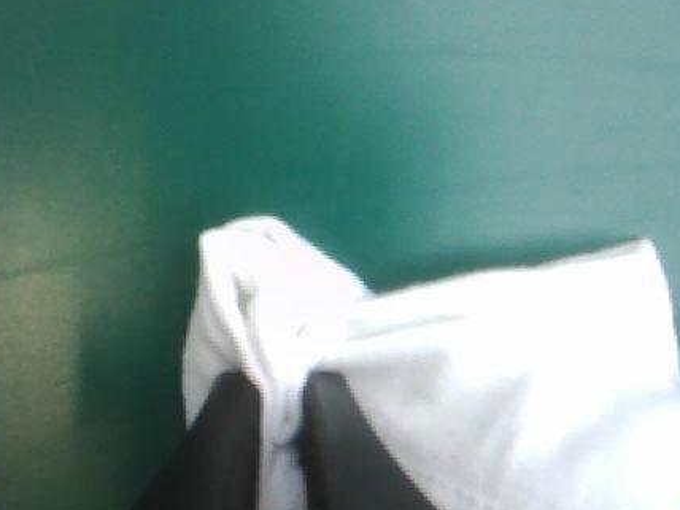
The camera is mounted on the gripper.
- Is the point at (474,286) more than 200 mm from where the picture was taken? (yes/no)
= no
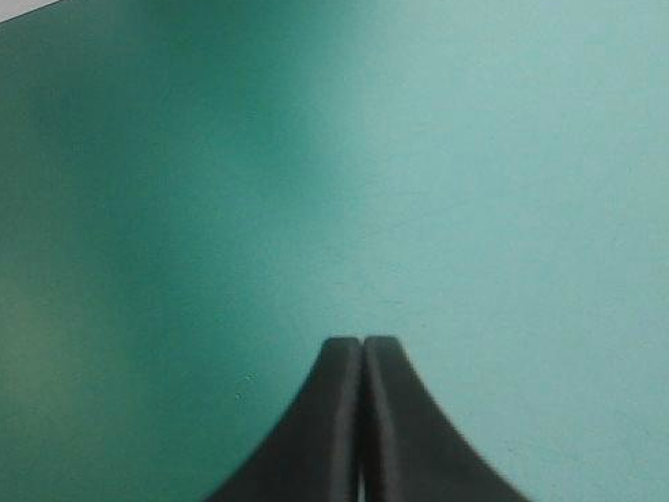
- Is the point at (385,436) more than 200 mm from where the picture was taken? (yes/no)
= no
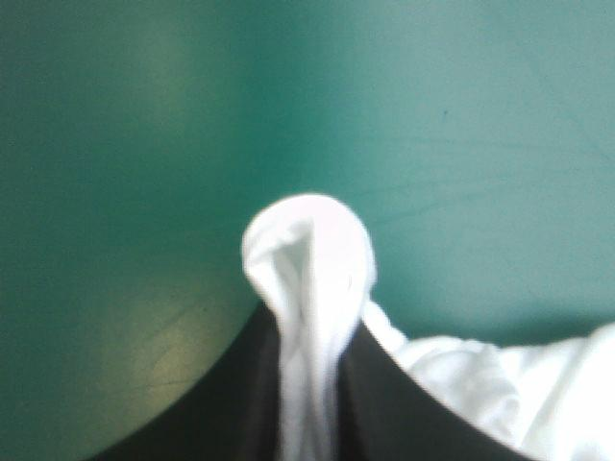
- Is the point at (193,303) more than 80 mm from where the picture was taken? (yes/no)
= yes
